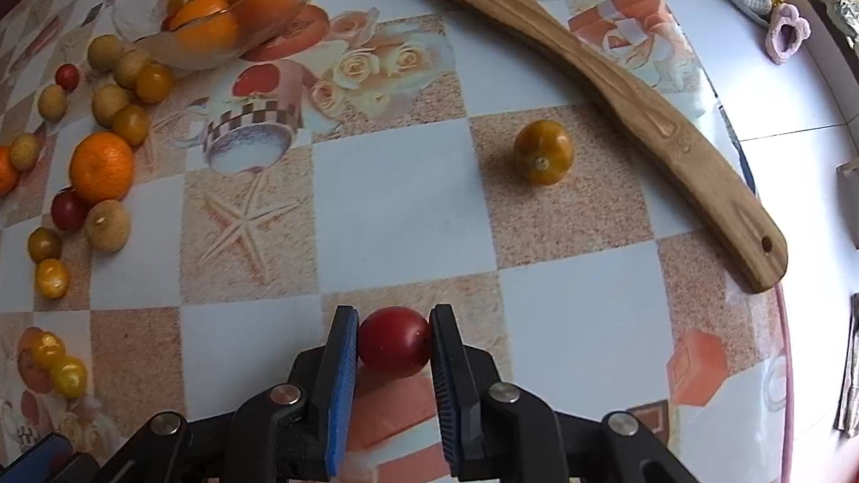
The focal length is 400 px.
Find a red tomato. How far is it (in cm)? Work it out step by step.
Position in the image: (395, 333)
Endpoints: (393, 306), (393, 377)
Apparent size = 377 - 306 = 71 px
Real size ~ 2.1 cm
Distance from the camera = focal length * real size / apparent size = 400 * 2.1 / 71 = 11.8 cm
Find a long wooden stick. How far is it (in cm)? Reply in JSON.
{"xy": [607, 85], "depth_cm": 14.3}
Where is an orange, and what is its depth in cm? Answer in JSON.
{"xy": [101, 161], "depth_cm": 15.2}
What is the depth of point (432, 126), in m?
0.16
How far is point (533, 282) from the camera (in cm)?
13.7
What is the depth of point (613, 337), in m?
0.12
